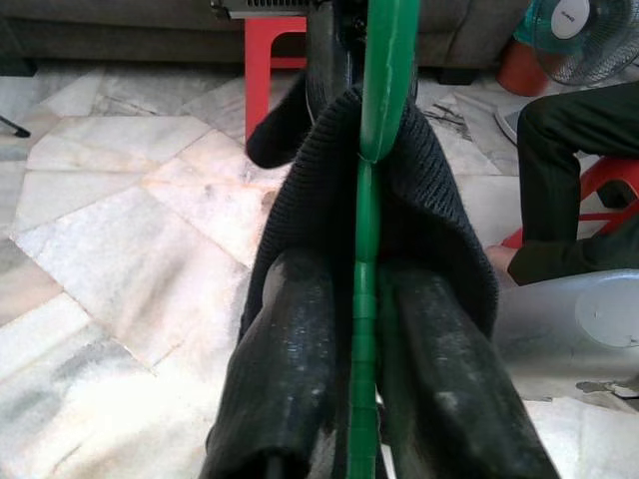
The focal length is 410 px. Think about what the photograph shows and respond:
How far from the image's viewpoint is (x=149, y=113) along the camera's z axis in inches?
51.82

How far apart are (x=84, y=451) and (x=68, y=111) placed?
103.8cm

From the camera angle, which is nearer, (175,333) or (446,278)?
(446,278)

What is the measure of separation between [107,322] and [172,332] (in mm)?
149

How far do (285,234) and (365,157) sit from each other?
0.087ft

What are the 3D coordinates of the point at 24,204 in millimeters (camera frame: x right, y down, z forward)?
(-803, -93, 1078)

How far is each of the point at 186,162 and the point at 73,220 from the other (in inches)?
13.42

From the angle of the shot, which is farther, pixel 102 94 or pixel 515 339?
pixel 102 94

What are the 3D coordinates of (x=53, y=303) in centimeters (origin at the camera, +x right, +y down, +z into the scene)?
(-62.2, 14.9, 92.5)

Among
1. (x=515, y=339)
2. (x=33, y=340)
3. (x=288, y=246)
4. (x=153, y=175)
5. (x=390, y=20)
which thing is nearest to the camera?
(x=390, y=20)

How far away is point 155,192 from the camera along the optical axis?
1138 mm

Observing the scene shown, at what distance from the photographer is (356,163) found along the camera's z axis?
0.287 ft

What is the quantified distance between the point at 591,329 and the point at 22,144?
1461 mm

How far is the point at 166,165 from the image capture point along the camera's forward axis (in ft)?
3.930

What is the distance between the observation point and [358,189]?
85mm

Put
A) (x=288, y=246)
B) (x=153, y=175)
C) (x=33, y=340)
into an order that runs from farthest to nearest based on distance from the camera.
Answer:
1. (x=153, y=175)
2. (x=33, y=340)
3. (x=288, y=246)

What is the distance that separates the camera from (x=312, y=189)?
90mm

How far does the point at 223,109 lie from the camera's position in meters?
1.352

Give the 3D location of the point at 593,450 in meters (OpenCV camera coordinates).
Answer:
(0.619, 0.487, 0.930)

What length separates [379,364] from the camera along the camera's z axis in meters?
0.078

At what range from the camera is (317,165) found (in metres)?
0.087

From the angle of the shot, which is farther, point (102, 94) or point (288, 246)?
point (102, 94)

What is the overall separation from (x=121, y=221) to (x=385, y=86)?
45.10 inches
